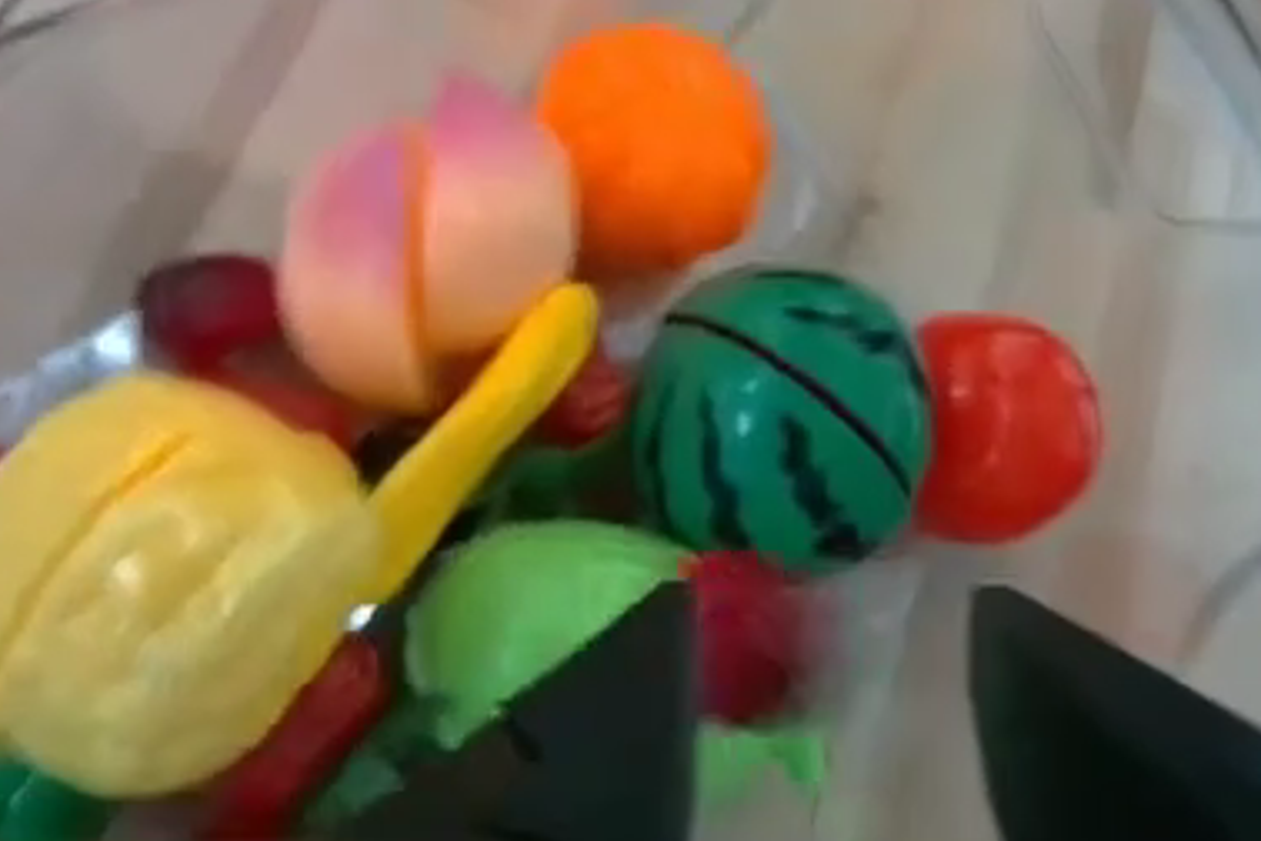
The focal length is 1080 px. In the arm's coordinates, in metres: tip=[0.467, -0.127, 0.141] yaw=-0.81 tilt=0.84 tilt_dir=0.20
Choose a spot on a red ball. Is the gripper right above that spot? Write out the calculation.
Red ball: pixel (1009, 425)
Where the gripper would land: (467, 720)
Gap right in the image ≈ 0.095 m
Gap up in the image ≈ 0.061 m
Image right, in the arm's axes = (cos(yaw), sin(yaw)) = (cos(-0.81), sin(-0.81)) = (0.689, -0.724)
Image up, in the arm's axes = (-sin(yaw), cos(yaw)) = (0.724, 0.689)
Move = gap right × image right + gap up × image up = 0.095 × (0.689, -0.724) + 0.061 × (0.724, 0.689) = (0.110, -0.027) m
New position = tip + move = (0.467, -0.127) + (0.110, -0.027) = (0.577, -0.154) m
Length of the move = √(0.110² + (-0.027)²) = 0.113 m
Lined up (within 0.02 m)? 0.113 ≥ 0.02, so no
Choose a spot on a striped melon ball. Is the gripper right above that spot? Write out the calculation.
Striped melon ball: pixel (798, 425)
Where the gripper would land: (467, 720)
Gap right in the image ≈ 0.034 m
Gap up in the image ≈ 0.046 m
Image right, in the arm's axes = (cos(yaw), sin(yaw)) = (cos(-0.81), sin(-0.81)) = (0.689, -0.724)
Image up, in the arm's axes = (-sin(yaw), cos(yaw)) = (0.724, 0.689)
Move = gap right × image right + gap up × image up = 0.034 × (0.689, -0.724) + 0.046 × (0.724, 0.689) = (0.057, 0.007) m
New position = tip + move = (0.467, -0.127) + (0.057, 0.007) = (0.524, -0.120) m
Length of the move = √(0.057² + 0.007²) = 0.057 m
Lined up (within 0.02 m)? 0.057 ≥ 0.02, so no
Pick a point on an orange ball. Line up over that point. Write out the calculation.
Orange ball: pixel (655, 141)
Where the gripper would land: (467, 720)
Gap right in the image ≈ 0.014 m
Gap up in the image ≈ 0.108 m
Image right, in the arm's axes = (cos(yaw), sin(yaw)) = (cos(-0.81), sin(-0.81)) = (0.689, -0.724)
Image up, in the arm's axes = (-sin(yaw), cos(yaw)) = (0.724, 0.689)
Move = gap right × image right + gap up × image up = 0.014 × (0.689, -0.724) + 0.108 × (0.724, 0.689) = (0.088, 0.064) m
New position = tip + move = (0.467, -0.127) + (0.088, 0.064) = (0.555, -0.063) m
Length of the move = √(0.088² + 0.064²) = 0.109 m
Lined up already (within 0.02 m)? 0.109 ≥ 0.02, so no
